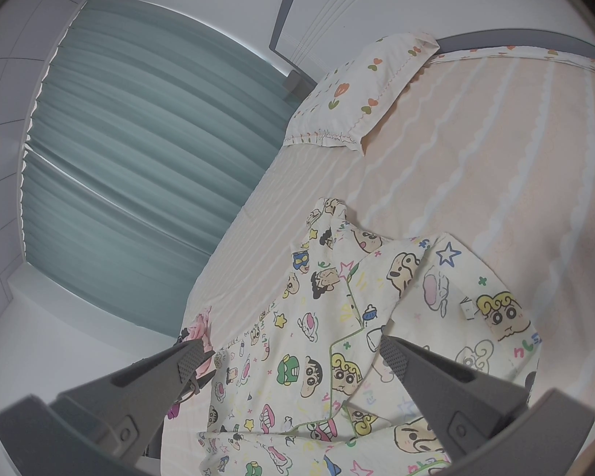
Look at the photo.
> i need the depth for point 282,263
0.43m
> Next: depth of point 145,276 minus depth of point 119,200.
0.37m
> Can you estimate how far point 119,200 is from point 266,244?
1.63m
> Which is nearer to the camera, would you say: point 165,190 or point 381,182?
point 381,182
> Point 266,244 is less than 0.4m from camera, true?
no
